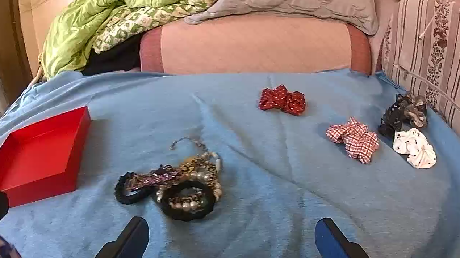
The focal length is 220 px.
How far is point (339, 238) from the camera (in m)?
0.088
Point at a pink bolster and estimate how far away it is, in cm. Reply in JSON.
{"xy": [254, 45], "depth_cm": 62.5}
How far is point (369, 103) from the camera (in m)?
0.439
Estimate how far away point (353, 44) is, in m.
0.604
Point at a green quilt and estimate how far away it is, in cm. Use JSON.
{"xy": [120, 2], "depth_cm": 62.3}
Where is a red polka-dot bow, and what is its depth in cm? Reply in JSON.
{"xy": [283, 100], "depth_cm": 39.6}
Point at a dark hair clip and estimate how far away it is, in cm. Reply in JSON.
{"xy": [401, 114], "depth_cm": 34.9}
